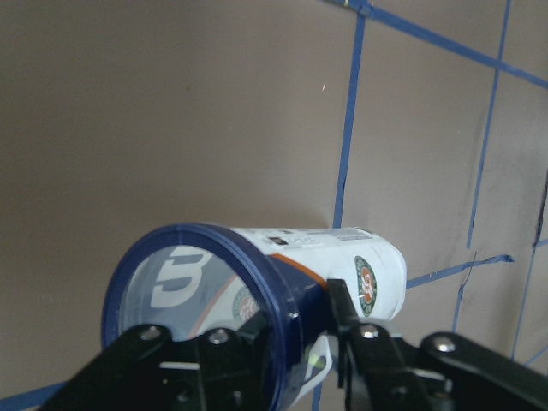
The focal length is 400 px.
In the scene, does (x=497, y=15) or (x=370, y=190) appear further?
(x=497, y=15)

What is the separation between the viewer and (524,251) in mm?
618

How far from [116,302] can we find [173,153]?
0.096m

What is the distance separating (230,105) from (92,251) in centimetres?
11.4

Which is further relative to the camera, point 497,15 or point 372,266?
point 497,15

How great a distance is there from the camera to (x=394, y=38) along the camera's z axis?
0.327m

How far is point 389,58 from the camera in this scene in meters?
0.329

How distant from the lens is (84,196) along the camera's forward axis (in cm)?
20.2

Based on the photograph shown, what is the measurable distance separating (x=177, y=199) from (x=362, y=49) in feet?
0.604

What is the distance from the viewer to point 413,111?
0.364 m

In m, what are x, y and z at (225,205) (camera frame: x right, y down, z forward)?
(-0.035, 0.001, 0.256)

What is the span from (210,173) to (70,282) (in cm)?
9.6

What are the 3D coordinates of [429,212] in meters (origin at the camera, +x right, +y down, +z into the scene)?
(0.154, 0.009, 0.416)

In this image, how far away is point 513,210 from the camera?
558 millimetres

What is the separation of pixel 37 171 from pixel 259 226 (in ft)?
0.454

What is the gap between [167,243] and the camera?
6.03 inches

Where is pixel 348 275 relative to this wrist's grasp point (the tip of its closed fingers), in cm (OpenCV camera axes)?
(1.9, -0.7, 2.1)

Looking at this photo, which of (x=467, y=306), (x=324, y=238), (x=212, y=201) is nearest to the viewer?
(x=324, y=238)

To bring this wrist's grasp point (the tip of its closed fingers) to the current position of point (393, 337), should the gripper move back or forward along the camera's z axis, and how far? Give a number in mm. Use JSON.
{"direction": "back", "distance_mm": 49}

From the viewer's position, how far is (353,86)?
30.8cm

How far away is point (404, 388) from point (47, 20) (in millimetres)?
200

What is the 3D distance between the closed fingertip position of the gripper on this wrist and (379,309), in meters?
0.061

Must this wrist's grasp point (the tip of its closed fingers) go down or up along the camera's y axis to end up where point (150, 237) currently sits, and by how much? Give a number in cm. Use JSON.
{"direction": "up", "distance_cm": 2.6}

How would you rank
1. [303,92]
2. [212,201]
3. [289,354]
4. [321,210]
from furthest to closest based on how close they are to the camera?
[321,210]
[303,92]
[212,201]
[289,354]

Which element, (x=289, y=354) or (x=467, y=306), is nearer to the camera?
(x=289, y=354)

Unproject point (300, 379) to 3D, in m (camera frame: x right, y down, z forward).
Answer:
(0.007, 0.060, 0.136)

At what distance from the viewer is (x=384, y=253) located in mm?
226
